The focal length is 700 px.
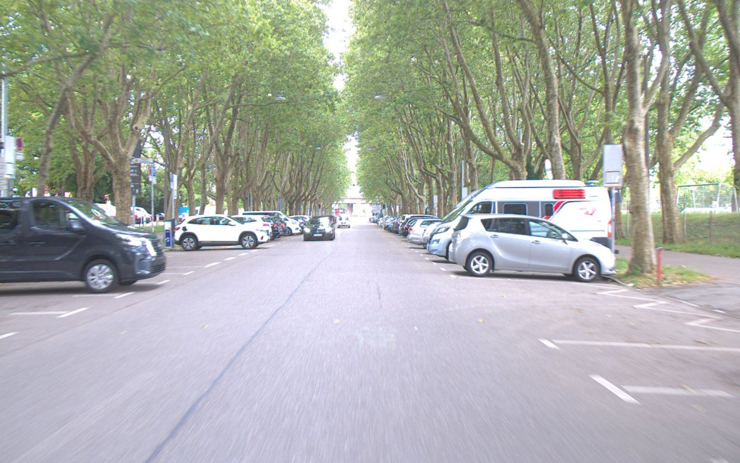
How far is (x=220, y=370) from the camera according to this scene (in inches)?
278

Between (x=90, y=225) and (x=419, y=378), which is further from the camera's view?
(x=90, y=225)

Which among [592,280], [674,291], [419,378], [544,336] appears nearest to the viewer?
[419,378]

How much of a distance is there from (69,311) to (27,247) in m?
3.31

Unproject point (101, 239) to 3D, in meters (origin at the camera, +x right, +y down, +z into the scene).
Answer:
(-5.46, 0.15, 14.24)

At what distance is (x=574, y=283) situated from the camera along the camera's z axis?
17.2 meters

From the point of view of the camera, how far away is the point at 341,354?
7857 mm

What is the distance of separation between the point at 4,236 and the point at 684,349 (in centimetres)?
1256

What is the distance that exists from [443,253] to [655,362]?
1517 centimetres

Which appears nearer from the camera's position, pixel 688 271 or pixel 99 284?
pixel 99 284

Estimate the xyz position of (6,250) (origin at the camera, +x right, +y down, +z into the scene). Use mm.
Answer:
(-7032, 338, 13619)

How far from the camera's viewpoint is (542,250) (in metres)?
18.1

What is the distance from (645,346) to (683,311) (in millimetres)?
4412

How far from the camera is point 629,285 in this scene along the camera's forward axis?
1745 cm

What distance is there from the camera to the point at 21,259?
14189 mm

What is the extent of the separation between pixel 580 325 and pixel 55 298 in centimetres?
978

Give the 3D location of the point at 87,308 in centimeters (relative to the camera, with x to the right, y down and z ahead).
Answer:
(-482, 125, 1197)

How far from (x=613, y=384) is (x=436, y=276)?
11.2 metres

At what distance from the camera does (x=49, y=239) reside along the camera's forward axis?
46.5ft

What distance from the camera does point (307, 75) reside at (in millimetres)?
47175

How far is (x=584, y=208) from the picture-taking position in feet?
75.0

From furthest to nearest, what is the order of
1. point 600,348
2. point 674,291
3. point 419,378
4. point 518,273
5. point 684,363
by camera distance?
point 518,273 → point 674,291 → point 600,348 → point 684,363 → point 419,378

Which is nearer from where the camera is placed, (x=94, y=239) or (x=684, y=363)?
(x=684, y=363)
